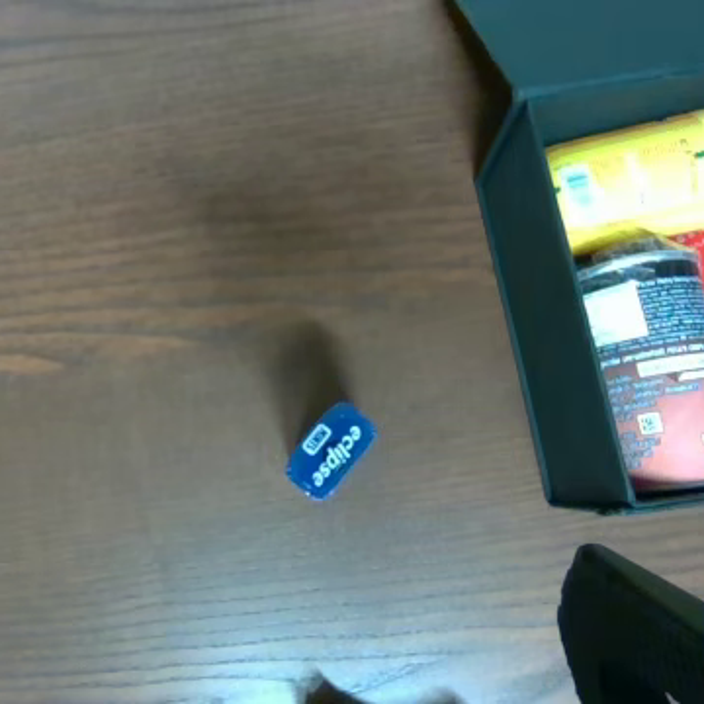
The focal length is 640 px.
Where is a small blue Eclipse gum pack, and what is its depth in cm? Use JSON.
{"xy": [335, 442], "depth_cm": 25.6}
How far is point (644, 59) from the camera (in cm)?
28.2
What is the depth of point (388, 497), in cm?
32.6
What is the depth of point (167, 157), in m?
0.37
